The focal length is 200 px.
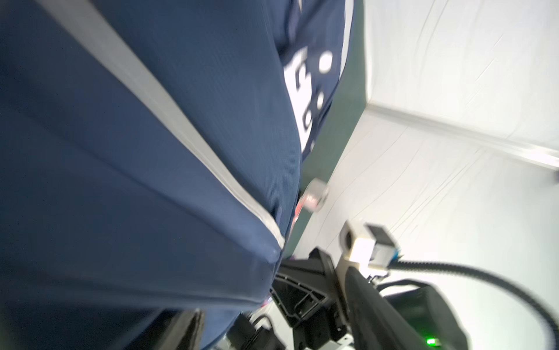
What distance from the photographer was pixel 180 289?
0.273ft

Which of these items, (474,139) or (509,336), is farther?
(474,139)

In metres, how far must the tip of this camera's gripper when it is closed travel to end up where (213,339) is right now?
0.070

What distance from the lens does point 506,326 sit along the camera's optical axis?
1.602ft

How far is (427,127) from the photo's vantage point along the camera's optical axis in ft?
2.199

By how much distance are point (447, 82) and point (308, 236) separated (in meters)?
0.614

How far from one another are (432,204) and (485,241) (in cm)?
14.3

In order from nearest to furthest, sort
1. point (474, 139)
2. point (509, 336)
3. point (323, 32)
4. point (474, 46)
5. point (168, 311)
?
point (168, 311), point (323, 32), point (474, 46), point (509, 336), point (474, 139)

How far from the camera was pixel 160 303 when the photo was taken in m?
0.077

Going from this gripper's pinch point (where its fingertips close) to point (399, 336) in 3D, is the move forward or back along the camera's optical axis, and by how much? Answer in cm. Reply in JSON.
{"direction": "back", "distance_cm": 3.6}

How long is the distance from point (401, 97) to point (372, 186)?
0.295 metres

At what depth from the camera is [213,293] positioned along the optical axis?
9.8 centimetres

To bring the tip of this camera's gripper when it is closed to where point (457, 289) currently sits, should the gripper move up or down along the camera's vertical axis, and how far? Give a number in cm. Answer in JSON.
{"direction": "down", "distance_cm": 26.1}

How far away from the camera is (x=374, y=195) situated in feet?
2.299

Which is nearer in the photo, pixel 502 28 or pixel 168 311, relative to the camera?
pixel 168 311

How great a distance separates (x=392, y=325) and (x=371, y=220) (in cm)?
70.1

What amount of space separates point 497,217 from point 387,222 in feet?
0.898

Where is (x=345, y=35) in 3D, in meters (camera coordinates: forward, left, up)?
(0.249, -0.088, 0.159)

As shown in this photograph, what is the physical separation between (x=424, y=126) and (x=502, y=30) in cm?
33.9

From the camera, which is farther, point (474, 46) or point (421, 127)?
point (421, 127)

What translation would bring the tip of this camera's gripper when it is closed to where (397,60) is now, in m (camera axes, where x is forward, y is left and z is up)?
(0.443, -0.333, 0.330)

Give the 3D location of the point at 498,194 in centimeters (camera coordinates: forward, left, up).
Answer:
(55.9, -63.6, -6.8)

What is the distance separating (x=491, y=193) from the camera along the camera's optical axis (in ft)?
1.860

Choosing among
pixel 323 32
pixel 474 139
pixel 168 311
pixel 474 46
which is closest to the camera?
pixel 168 311

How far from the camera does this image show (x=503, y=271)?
51.4cm

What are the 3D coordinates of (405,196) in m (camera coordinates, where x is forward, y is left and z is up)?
(0.659, -0.435, -0.086)

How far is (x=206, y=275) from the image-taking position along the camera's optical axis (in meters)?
0.097
